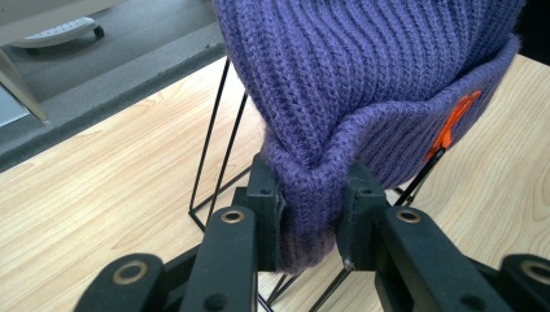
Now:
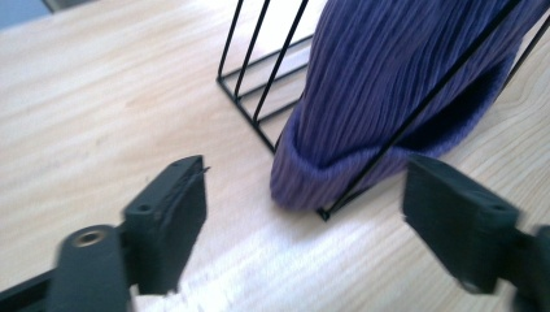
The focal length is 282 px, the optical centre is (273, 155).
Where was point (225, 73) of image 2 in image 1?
[195, 205]
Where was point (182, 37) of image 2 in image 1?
[154, 168]
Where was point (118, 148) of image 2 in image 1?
hidden
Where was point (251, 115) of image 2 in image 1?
hidden
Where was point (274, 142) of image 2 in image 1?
hidden
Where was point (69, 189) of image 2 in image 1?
out of view
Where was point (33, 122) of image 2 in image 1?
[27, 281]
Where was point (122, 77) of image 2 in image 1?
[105, 219]
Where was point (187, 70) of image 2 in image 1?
[162, 204]
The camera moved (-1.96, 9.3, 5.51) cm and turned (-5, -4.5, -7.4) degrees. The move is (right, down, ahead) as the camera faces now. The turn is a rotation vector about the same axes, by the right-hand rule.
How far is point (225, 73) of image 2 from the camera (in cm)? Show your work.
In image 1: (195, 205)
Lens distortion: small
Without the rotation = (195, 205) rotated by (5, 4.5, 7.4) degrees = (215, 171)
Shift in y = 171 − 73 = 98 px
Pixels from centre = 171 − 155 = 16 px
Depth = (focal length × move down − pixels from centre × move ahead) ÷ shift = (282 × 9.3 − 16 × 5.51) ÷ 98 = (2622.6 − 88.16) ÷ 98 = 2534.44 ÷ 98 = 25.9 cm
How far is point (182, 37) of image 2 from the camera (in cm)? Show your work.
In image 1: (154, 168)
Lens distortion: small
Without the rotation = (154, 168) rotated by (5, 4.5, 7.4) degrees = (180, 130)
Shift in y = 130 − 37 = 93 px
Pixels from centre = 130 − 155 = -25 px
Depth = (focal length × move down − pixels from centre × move ahead) ÷ shift = (282 × 9.3 − (-25) × 5.51) ÷ 93 = (2622.6 − (-137.75)) ÷ 93 = 2760.35 ÷ 93 = 29.7 cm
